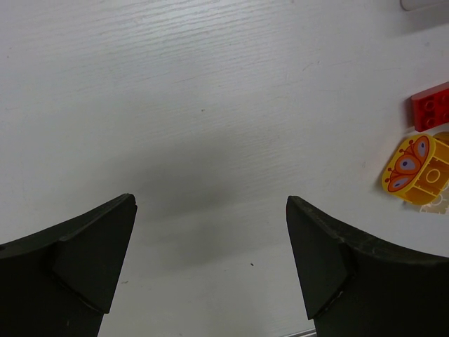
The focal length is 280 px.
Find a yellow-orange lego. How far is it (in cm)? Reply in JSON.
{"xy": [415, 175], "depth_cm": 24.6}
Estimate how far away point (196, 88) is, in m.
0.24
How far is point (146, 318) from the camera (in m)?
0.31
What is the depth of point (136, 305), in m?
0.31
